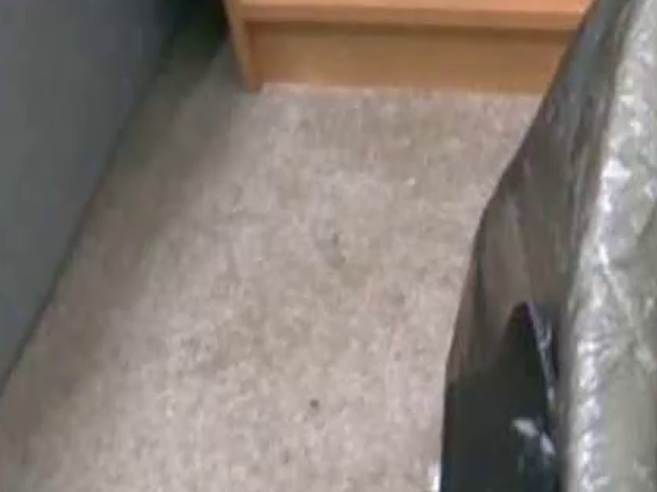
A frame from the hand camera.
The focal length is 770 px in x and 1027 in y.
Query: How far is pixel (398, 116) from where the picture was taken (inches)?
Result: Close to 27.1 in.
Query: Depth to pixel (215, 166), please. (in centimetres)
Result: Depth: 68.9 cm.
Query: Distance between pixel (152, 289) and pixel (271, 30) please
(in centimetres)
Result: Somewhere around 22.5 cm.
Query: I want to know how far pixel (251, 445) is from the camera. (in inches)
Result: Looks like 19.5 in.
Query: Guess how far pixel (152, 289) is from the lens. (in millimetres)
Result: It's about 606 mm away.
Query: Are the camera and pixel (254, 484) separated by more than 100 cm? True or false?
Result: False
